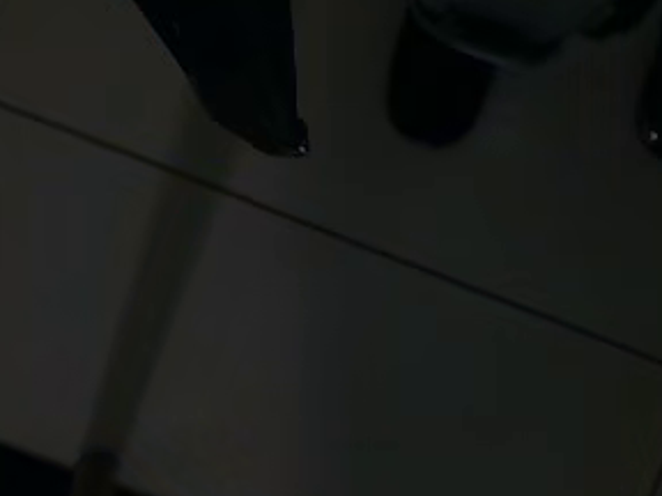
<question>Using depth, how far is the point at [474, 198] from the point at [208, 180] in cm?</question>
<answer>19.4</answer>
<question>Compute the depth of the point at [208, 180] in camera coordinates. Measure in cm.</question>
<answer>67.3</answer>
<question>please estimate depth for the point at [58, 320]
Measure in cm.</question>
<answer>67.9</answer>
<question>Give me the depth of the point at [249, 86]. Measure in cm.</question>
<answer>9.1</answer>
